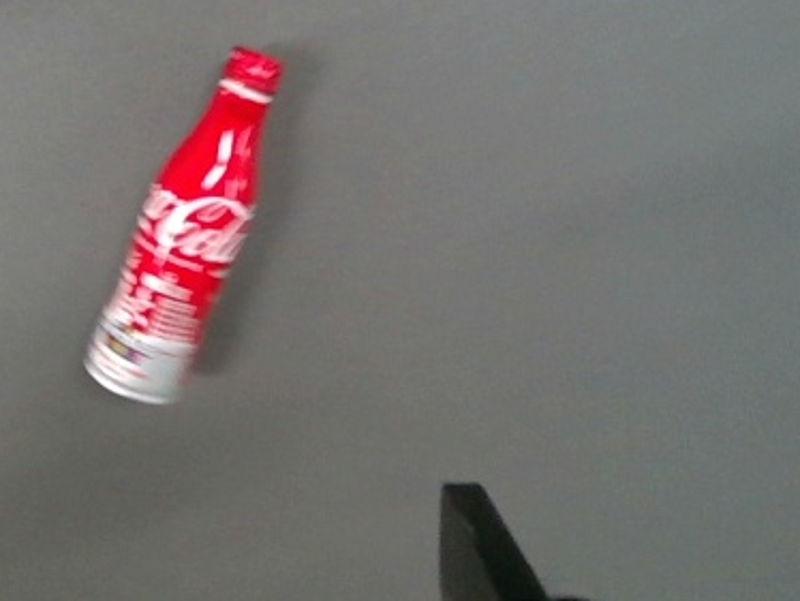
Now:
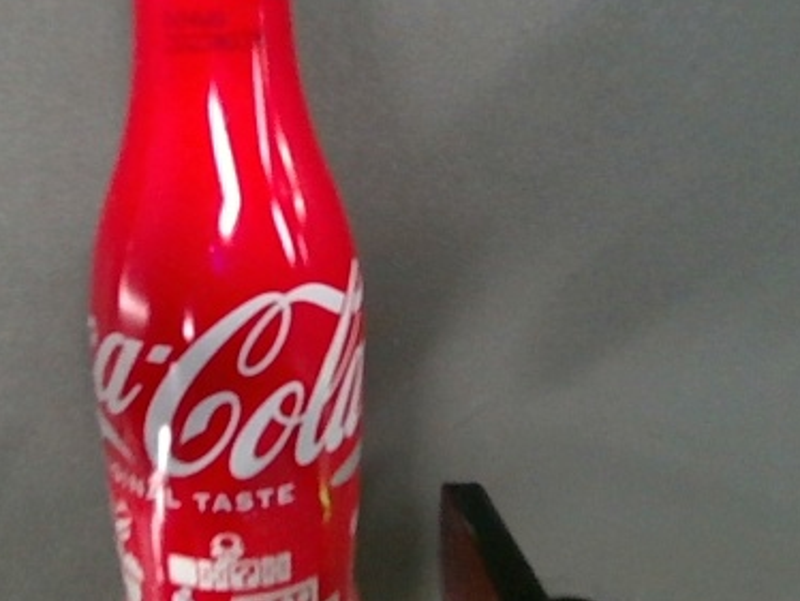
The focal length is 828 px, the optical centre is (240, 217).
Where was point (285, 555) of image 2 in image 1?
[189, 290]
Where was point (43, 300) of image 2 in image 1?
[136, 176]
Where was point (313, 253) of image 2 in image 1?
[240, 189]
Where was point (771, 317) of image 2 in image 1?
[404, 300]
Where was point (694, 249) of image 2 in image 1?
[383, 259]
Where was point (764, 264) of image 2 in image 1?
[408, 277]
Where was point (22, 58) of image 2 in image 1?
[169, 86]
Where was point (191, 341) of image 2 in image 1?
[192, 198]
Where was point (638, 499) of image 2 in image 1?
[329, 354]
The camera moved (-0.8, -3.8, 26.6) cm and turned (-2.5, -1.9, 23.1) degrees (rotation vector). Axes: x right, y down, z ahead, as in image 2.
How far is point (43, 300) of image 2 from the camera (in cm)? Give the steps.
In image 1: (136, 176)
Lens distortion: small
Without the rotation = (136, 176) rotated by (2.5, 1.9, -23.1) degrees = (148, 180)
Shift in y = 180 - 300 = -120 px
Pixels from centre = 180 - 217 = -37 px
Depth = (focal length × move down - pixels from centre × move ahead) / shift = (828 × (-3.8) - (-37) × 26.6) / (-120) = (-3146.4 - (-984.2)) / (-120) = -2162.2 / (-120) = 18.0 cm
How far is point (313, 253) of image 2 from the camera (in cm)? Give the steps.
In image 1: (240, 189)
Lens distortion: small
Without the rotation = (240, 189) rotated by (2.5, 1.9, -23.1) degrees = (249, 150)
Shift in y = 150 - 253 = -103 px
Pixels from centre = 150 - 217 = -67 px
Depth = (focal length × move down - pixels from centre × move ahead) / shift = (828 × (-3.8) - (-67) × 26.6) / (-103) = (-3146.4 - (-1782.2)) / (-103) = -1364.2 / (-103) = 13.2 cm
